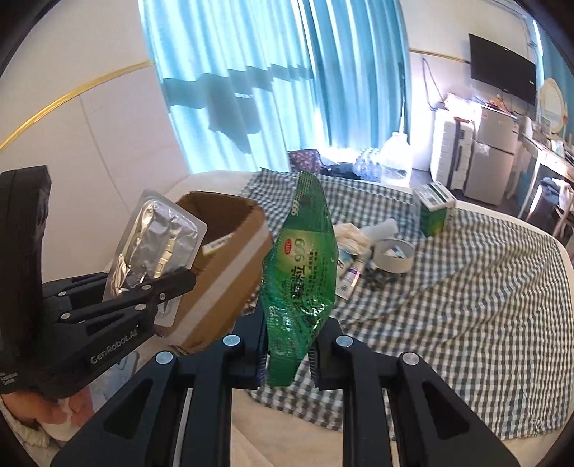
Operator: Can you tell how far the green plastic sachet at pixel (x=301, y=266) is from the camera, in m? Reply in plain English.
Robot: The range from the camera to the green plastic sachet at pixel (x=301, y=266) is 0.084 m.
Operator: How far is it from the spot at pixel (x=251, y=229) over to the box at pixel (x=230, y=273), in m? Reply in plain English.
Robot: The estimated distance from the box at pixel (x=230, y=273) to the spot at pixel (x=251, y=229) is 0.082 m.
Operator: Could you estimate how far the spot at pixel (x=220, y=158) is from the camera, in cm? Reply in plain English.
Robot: The estimated depth of the spot at pixel (x=220, y=158) from the camera is 110.1 cm.
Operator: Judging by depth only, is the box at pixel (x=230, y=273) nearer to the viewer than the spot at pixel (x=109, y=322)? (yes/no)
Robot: No
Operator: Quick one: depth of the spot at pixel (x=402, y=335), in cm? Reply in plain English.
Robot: The z-distance from the camera to the spot at pixel (x=402, y=335) is 30.0 cm.
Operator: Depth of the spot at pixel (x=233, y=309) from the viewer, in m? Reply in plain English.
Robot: The z-distance from the camera to the spot at pixel (x=233, y=309) is 0.365 m.
